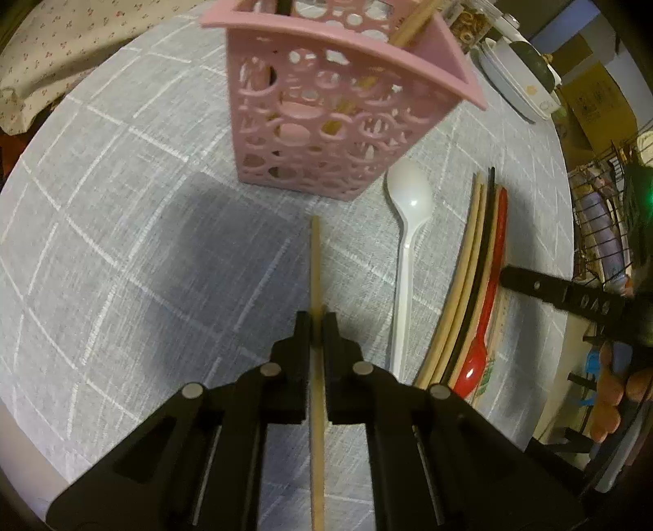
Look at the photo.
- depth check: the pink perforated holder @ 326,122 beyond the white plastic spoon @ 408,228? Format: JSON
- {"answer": false}
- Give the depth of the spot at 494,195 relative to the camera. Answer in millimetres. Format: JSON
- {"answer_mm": 177}
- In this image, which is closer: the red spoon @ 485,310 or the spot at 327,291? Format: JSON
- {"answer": "spot at 327,291"}
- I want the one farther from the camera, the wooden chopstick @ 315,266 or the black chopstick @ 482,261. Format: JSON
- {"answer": "black chopstick"}
